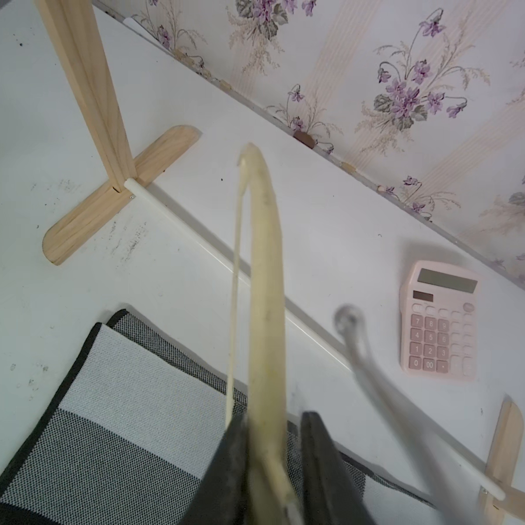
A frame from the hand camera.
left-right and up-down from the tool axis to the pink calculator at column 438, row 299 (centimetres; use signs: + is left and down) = (-22.8, 14.7)
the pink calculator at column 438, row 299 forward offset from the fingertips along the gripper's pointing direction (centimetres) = 28.4
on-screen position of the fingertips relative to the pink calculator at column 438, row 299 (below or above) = below
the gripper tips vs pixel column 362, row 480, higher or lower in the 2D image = higher
